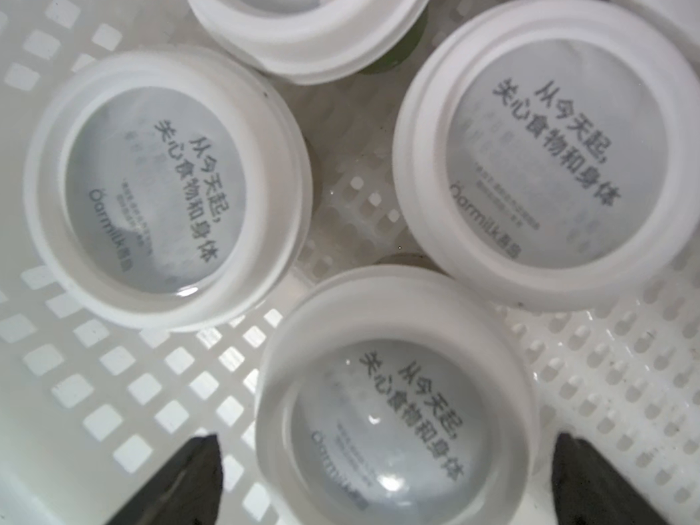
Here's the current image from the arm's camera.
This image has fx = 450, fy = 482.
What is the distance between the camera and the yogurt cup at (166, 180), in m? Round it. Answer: Approximately 0.12 metres.
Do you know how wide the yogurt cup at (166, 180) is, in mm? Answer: Approximately 71 millimetres.
